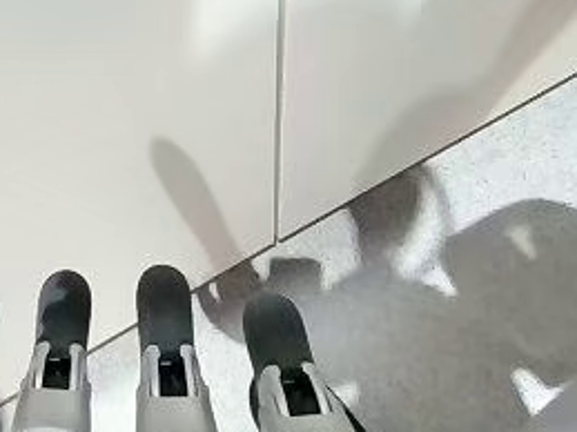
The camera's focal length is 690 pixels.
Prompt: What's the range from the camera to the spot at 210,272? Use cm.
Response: About 50.0 centimeters.

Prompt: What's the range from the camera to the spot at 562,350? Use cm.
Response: About 55.9 centimeters.

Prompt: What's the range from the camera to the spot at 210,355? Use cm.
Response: About 53.9 centimeters.

